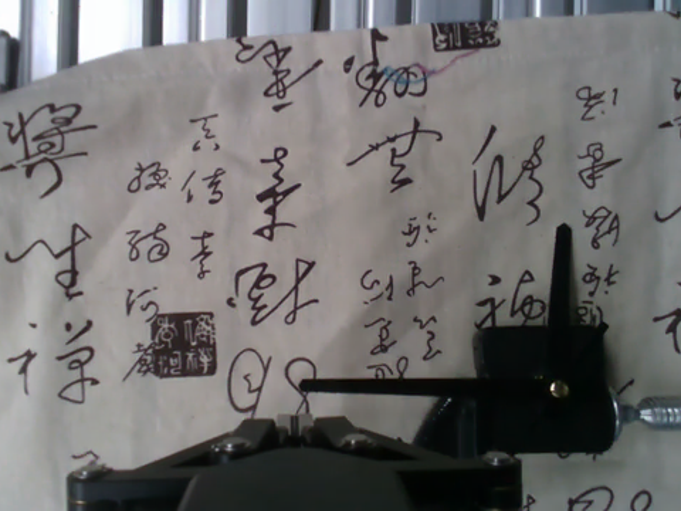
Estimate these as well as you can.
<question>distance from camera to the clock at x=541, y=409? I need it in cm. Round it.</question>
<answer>approximately 28 centimetres</answer>
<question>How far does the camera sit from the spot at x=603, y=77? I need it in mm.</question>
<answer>approximately 305 millimetres</answer>
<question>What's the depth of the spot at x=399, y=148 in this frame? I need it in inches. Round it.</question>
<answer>approximately 12 inches</answer>
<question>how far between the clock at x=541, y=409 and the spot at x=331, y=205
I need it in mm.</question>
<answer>approximately 128 millimetres</answer>
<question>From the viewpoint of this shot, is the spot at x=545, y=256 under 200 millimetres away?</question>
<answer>nope</answer>
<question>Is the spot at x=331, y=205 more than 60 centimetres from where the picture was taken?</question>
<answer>nope</answer>
